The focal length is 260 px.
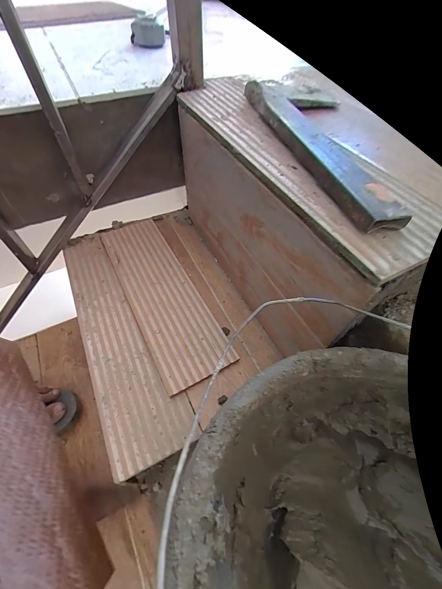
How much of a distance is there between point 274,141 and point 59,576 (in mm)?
473

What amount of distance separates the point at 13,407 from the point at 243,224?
1.170 ft

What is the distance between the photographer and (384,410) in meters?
0.195

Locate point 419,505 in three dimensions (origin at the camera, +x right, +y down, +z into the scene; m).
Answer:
(0.174, 0.185, 0.225)

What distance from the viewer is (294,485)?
0.239 m

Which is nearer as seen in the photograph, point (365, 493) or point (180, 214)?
point (365, 493)

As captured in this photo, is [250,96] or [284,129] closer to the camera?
[284,129]

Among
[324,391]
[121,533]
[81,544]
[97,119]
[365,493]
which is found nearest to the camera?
[324,391]

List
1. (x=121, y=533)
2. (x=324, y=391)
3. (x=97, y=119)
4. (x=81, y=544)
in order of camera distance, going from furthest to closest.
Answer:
(x=121, y=533)
(x=97, y=119)
(x=81, y=544)
(x=324, y=391)

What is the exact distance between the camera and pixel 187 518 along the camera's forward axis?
0.419 feet

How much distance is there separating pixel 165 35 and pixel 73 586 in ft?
2.763

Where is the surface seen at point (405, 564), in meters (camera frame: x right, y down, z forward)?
(0.147, 0.216, 0.205)

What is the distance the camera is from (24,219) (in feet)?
1.406

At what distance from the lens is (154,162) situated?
45.2 cm

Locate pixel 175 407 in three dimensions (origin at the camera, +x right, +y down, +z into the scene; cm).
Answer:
(-5.5, 13.6, 30.9)

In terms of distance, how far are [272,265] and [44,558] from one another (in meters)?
0.352

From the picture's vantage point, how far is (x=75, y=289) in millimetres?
409

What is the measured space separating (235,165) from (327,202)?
0.389 ft

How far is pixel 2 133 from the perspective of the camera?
12.70 inches

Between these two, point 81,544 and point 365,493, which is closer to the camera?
point 365,493

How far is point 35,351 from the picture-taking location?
1.916ft

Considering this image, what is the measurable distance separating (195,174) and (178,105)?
0.092 meters

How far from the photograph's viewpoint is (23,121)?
317mm
